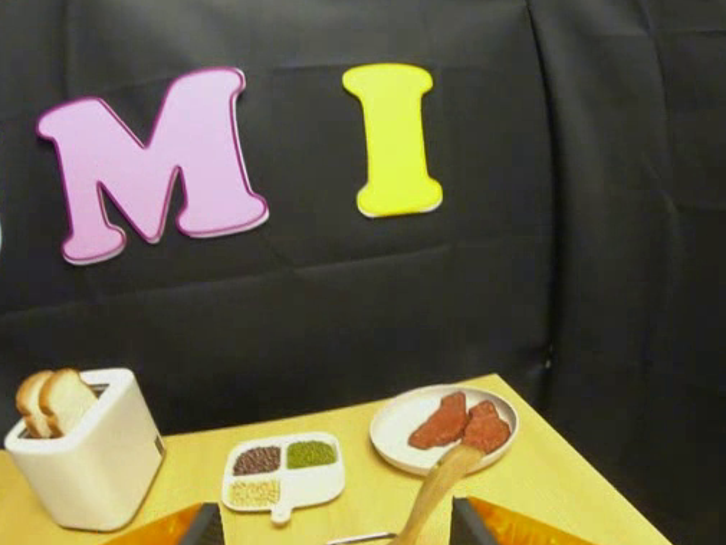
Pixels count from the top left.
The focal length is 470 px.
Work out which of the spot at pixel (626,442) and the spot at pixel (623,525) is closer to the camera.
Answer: The spot at pixel (623,525) is closest.
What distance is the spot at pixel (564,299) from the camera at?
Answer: The camera is 0.962 meters from the spot at pixel (564,299).
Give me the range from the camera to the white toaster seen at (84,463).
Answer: 0.408 meters.
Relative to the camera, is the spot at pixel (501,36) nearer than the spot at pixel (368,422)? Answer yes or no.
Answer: no
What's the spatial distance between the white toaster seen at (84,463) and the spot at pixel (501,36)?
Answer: I'd say 1.129 meters.
